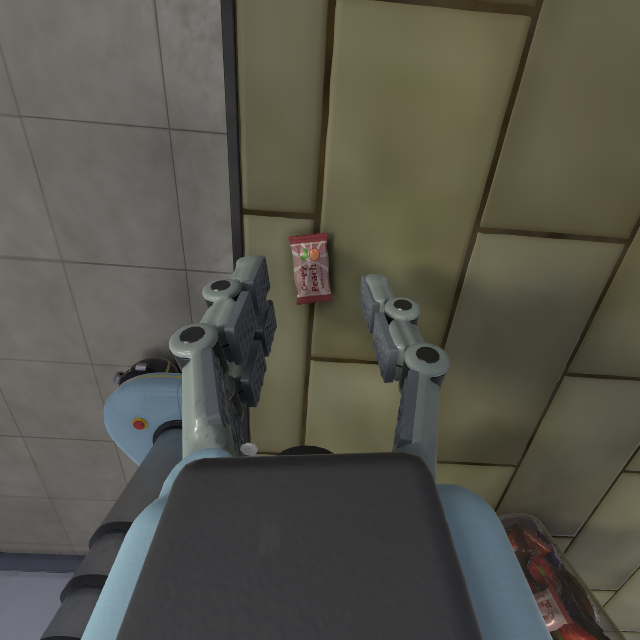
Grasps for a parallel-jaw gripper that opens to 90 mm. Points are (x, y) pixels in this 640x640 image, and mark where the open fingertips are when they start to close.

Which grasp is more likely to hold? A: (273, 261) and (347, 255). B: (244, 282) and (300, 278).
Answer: A

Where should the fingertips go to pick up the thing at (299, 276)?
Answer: [[277, 271], [346, 265]]

